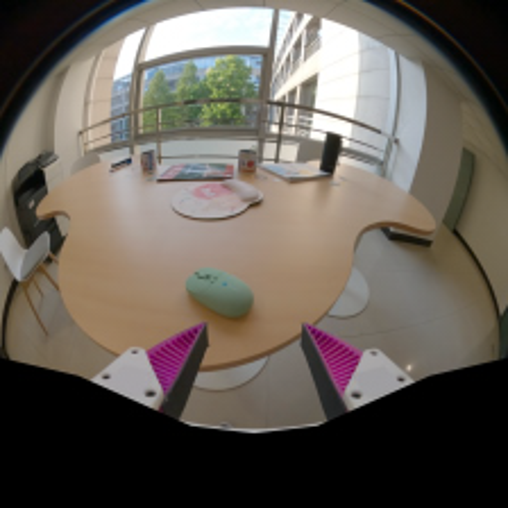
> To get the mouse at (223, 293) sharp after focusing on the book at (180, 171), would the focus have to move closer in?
Yes
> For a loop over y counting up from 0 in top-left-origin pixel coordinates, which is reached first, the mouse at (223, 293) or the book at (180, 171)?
The book
